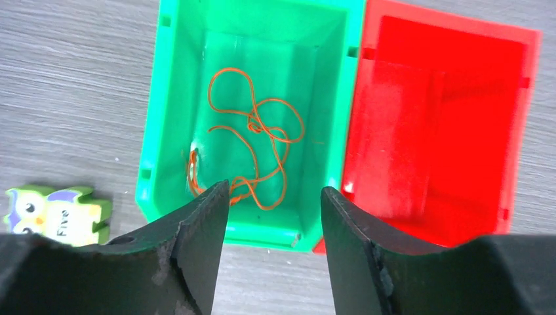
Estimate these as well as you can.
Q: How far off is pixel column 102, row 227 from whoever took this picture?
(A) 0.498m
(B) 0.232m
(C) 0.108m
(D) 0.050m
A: B
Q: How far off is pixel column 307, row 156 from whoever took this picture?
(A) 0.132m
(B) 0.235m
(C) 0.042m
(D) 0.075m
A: B
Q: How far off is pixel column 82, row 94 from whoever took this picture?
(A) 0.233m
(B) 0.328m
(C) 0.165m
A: A
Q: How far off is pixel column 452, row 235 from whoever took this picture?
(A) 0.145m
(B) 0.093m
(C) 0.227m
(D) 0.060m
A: C
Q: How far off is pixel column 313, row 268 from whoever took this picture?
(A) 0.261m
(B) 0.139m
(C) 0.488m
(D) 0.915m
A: A
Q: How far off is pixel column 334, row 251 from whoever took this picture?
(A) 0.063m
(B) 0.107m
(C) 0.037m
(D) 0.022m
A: B
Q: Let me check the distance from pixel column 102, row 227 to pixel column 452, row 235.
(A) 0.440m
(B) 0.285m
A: B
